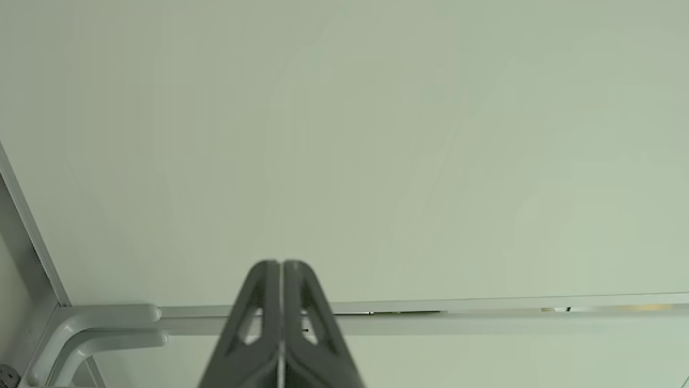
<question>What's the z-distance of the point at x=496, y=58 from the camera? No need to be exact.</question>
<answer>69 centimeters</answer>
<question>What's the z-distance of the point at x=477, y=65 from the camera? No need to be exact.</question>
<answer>69 centimeters</answer>
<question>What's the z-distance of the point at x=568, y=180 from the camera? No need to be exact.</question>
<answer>79 centimeters</answer>
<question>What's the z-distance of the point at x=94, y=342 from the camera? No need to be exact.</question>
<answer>87 centimeters</answer>
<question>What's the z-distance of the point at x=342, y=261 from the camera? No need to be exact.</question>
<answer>84 centimeters</answer>
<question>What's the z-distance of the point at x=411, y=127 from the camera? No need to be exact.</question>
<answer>73 centimeters</answer>
